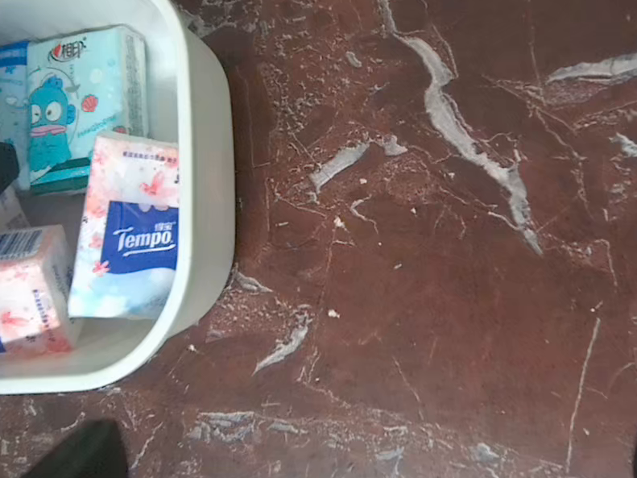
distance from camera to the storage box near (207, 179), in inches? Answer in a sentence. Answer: I'd estimate 9.3 in.
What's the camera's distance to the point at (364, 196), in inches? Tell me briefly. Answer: 10.4 in or so.
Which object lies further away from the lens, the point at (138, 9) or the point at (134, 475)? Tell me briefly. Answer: The point at (134, 475).
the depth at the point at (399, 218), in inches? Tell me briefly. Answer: About 10.2 in.
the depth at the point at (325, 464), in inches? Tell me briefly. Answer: Roughly 10.7 in.
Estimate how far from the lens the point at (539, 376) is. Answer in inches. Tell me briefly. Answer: About 9.5 in.
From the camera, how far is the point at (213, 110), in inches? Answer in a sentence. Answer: It's about 9.9 in away.
